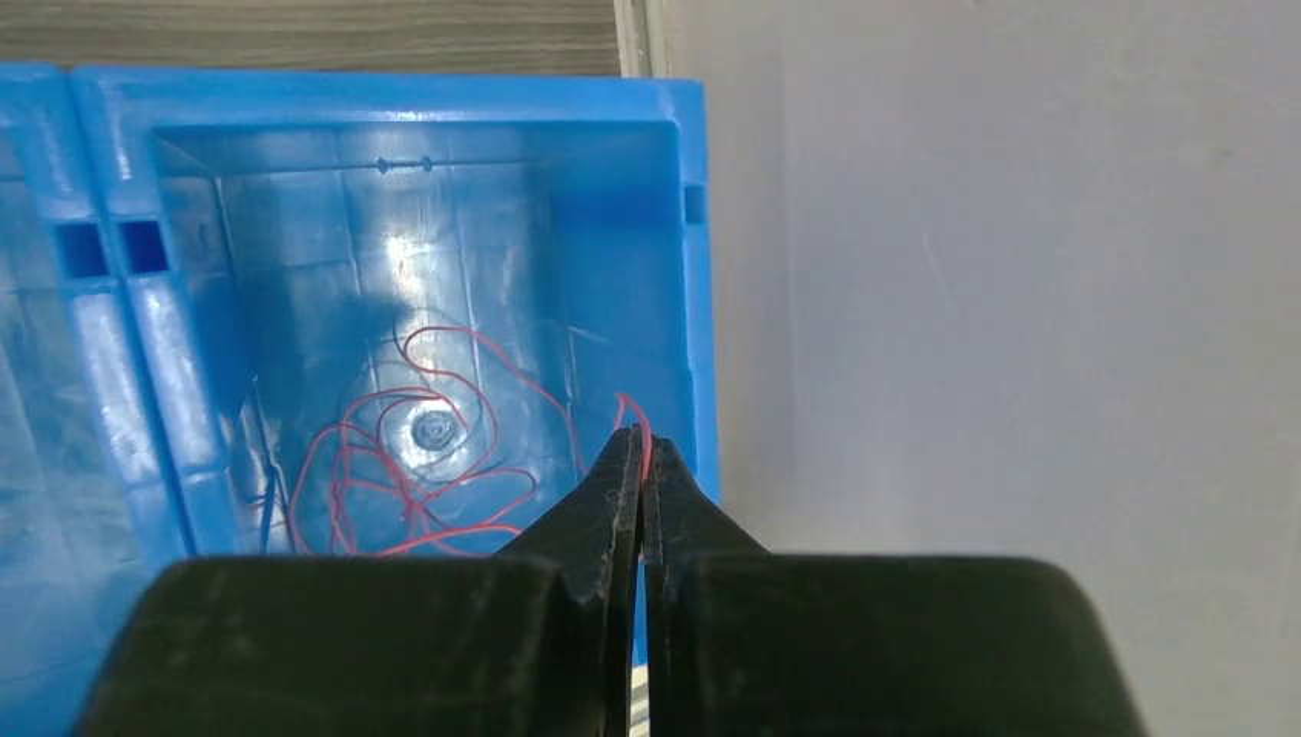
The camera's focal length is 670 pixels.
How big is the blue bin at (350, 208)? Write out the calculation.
Physical size ≈ 15.1 cm
Edges: (136, 314), (709, 289)
Apparent size = √((709 - 136)² + (314 - 289)²) = 574 px
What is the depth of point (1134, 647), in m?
0.21
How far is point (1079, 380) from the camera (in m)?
0.21
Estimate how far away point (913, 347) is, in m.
0.26
